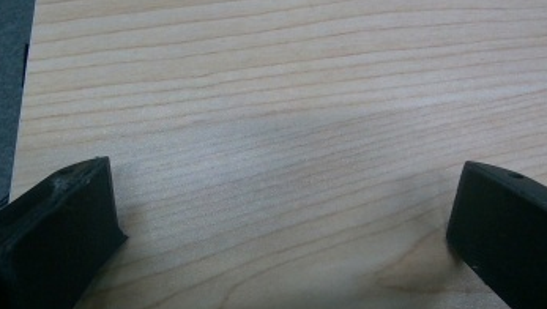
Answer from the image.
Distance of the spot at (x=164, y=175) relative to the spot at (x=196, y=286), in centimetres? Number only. 3.4
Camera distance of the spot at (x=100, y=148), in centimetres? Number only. 10.6
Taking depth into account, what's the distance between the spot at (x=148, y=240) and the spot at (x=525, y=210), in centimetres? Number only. 9.0
